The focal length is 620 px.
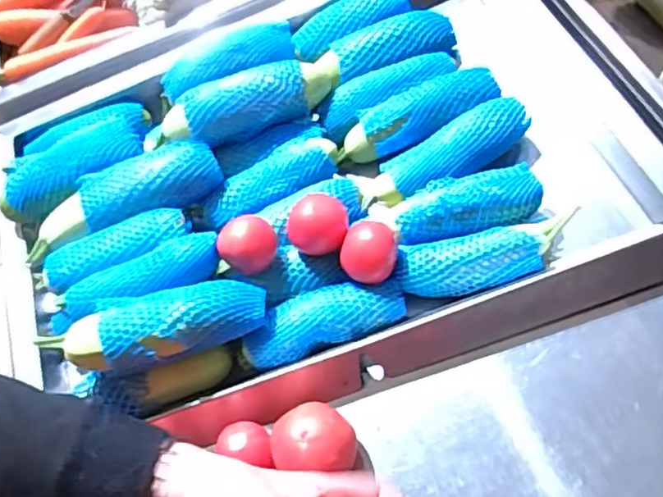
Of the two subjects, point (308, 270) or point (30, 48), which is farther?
point (30, 48)

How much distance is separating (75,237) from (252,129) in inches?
9.88

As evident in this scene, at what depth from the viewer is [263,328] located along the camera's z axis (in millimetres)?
683

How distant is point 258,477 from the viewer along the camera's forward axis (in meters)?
0.36

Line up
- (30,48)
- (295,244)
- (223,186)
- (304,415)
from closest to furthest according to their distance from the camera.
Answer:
(304,415)
(295,244)
(223,186)
(30,48)

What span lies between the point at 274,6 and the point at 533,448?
0.72 meters

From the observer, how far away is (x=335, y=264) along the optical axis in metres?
0.71

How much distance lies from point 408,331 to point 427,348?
0.04m

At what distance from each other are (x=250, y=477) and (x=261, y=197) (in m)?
0.46

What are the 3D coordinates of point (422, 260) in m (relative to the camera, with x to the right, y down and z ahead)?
(0.102, 0.013, 0.691)

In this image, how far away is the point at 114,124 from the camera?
80.4cm

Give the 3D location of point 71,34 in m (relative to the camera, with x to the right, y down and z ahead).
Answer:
(-0.413, -0.341, 0.996)

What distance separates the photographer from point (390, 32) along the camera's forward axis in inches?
33.20

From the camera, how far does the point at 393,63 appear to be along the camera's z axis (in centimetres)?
85.0

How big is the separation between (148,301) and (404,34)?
1.605ft

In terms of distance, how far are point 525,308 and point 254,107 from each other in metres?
0.41

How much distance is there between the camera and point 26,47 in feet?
3.23

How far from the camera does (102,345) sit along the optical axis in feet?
2.06

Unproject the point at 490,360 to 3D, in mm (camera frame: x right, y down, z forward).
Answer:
(171, 120, 669)

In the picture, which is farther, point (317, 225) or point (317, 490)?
point (317, 225)

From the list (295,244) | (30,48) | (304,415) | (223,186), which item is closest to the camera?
(304,415)

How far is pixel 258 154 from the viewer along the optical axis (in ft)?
2.66

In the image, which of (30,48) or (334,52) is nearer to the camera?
(334,52)
